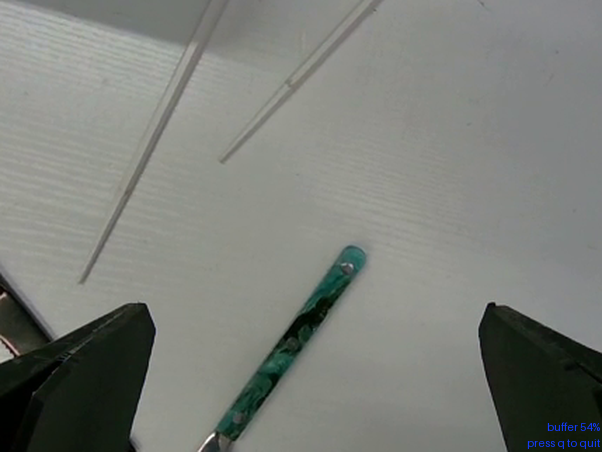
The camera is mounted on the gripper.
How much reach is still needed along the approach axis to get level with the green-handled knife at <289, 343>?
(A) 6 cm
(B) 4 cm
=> (A) 6 cm
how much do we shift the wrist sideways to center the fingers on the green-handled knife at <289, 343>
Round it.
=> 1 cm left
